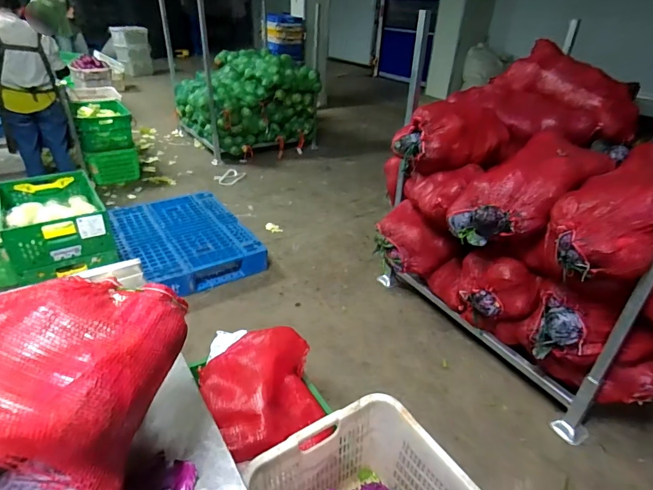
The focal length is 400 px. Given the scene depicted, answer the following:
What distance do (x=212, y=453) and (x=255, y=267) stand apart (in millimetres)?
1753

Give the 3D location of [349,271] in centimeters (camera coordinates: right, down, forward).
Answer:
(14.4, 16.4, 241.1)

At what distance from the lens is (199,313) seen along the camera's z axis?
6.799ft

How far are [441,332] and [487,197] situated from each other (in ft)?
2.824

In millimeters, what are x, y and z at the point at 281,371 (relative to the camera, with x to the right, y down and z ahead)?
(-145, 409, 1281)

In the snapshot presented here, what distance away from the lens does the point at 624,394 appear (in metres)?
1.427

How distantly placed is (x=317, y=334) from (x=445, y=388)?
26.01 inches

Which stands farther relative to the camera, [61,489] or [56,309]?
[56,309]

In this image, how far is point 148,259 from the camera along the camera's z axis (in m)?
2.204

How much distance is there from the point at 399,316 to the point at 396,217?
20.40 inches

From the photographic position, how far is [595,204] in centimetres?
116.9

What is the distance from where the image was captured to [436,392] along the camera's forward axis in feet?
5.748

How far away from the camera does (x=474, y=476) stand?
4.682 ft

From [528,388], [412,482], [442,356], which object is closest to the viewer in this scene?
[412,482]

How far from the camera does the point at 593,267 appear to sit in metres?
1.158

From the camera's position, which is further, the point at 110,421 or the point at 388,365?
the point at 388,365

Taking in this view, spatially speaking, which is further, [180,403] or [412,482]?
[412,482]

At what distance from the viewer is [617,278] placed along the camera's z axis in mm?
1187

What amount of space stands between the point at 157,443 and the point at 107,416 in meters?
0.243

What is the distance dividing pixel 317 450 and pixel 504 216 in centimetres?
100.5

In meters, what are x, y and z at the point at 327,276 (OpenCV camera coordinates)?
(0.005, 0.189, 2.403)

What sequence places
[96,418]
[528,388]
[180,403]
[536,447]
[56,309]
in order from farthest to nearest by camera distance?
[528,388], [536,447], [180,403], [56,309], [96,418]

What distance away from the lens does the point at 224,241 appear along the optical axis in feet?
7.868
